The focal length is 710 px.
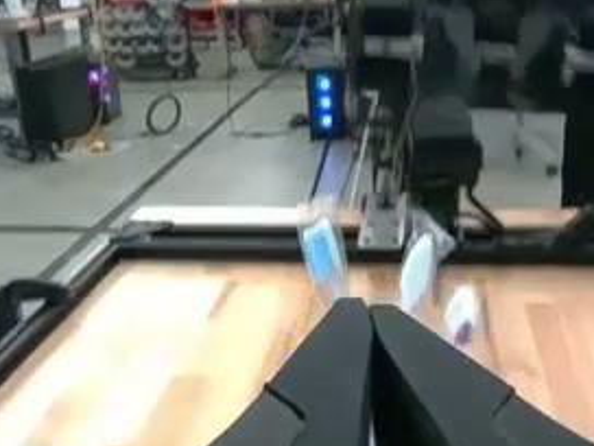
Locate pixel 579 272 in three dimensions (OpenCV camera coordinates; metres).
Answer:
(0.312, 0.054, 0.778)

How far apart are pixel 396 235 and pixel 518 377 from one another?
0.967ft

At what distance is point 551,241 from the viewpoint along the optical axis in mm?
806

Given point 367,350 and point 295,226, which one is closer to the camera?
point 367,350

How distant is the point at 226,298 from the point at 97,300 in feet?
0.476

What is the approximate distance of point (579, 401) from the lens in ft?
1.869

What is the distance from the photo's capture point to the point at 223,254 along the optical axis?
2.852ft

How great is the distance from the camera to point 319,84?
3788 millimetres

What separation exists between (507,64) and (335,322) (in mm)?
382

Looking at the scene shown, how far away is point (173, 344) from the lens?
69.4cm

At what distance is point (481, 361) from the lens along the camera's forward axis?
2.076ft

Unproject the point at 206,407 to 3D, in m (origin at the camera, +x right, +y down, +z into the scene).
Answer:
(-0.076, 0.154, 0.596)

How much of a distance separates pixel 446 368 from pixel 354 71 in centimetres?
42.2

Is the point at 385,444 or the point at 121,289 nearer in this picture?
the point at 385,444

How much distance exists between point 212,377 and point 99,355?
0.401 ft

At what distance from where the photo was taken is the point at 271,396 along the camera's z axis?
0.243ft

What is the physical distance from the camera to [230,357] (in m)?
0.663

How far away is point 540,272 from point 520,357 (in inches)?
7.09

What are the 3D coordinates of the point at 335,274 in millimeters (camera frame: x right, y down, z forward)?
(20, 27, 380)

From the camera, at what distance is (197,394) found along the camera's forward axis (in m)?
0.613
